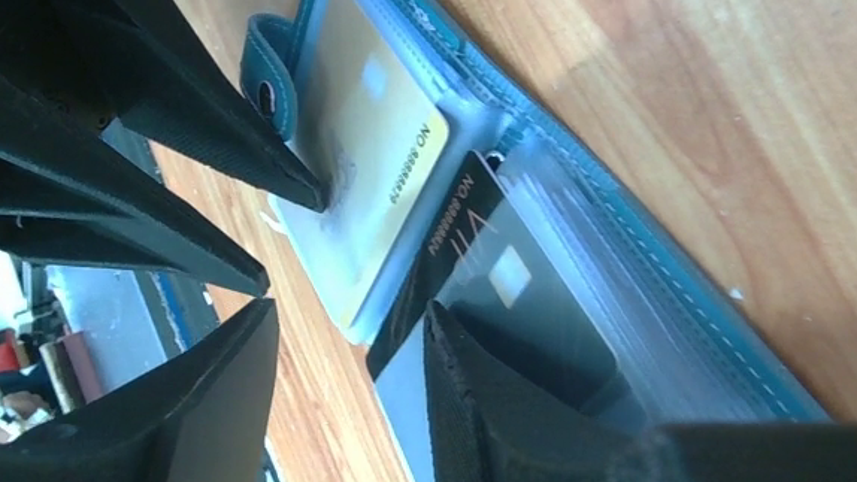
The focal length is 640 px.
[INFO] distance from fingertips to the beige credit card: 0.045m
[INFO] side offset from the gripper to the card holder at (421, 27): 0.017m right
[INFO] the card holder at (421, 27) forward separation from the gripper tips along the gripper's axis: 0.042m
